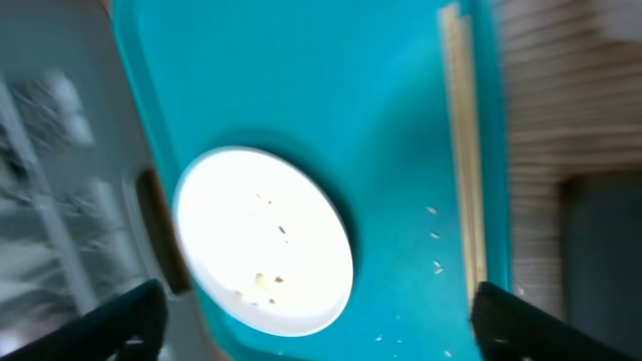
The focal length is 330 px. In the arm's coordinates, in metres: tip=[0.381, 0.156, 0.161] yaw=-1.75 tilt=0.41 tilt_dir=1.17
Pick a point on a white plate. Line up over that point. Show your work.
White plate: pixel (264, 239)
Where the gripper would land: (407, 156)
Gap right in the image ≈ -0.127 m
Gap up in the image ≈ -0.096 m
Image right, in the arm's axes = (cos(yaw), sin(yaw)) = (cos(-1.75), sin(-1.75)) = (-0.178, -0.984)
Image up, in the arm's axes = (-sin(yaw), cos(yaw)) = (0.984, -0.178)
Move = gap right · image right + gap up · image up = -0.127 · (-0.178, -0.984) + (-0.096) · (0.984, -0.178) = (-0.072, 0.142) m
New position = tip + move = (0.381, 0.156) + (-0.072, 0.142) = (0.309, 0.298) m
Length of the move = √((-0.072)² + 0.142²) = 0.159 m
Lined up before moving (within 0.02 m)? 0.159 ≥ 0.02, so no
